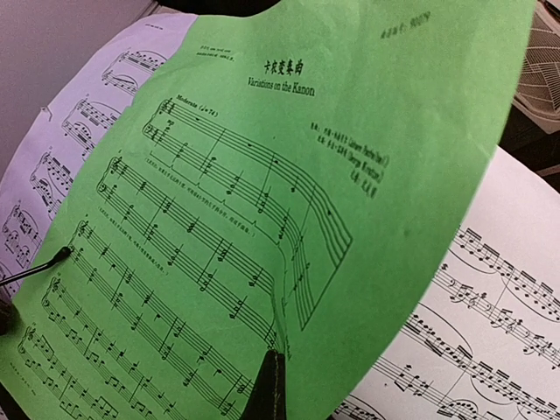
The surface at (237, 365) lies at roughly 4.5 inches from the camera.
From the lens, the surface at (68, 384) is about 5.0 inches away.
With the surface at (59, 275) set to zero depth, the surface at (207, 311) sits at -0.9 inches.
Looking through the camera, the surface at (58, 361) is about 5.2 inches away.
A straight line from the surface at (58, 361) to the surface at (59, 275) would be 2.2 inches long.
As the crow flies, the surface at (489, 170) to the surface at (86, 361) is 9.3 inches.
